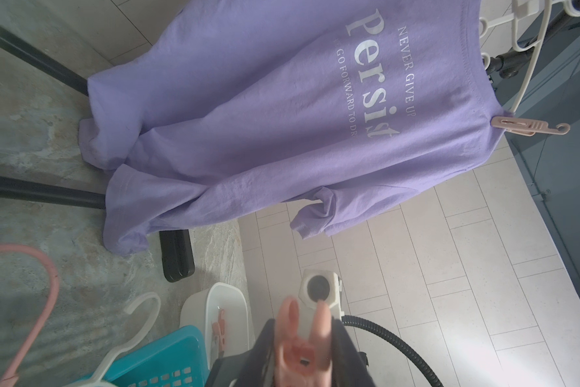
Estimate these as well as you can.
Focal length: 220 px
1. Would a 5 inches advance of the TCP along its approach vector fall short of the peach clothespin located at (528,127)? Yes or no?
yes
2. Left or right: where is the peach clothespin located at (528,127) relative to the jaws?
The peach clothespin located at (528,127)? right.
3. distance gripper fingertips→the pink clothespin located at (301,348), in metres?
It measures 0.015 metres.
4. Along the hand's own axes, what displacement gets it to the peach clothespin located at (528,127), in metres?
Move 0.323 metres right, 0.035 metres up and 0.262 metres forward.
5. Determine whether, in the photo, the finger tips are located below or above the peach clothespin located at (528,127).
In the photo, the finger tips are below the peach clothespin located at (528,127).
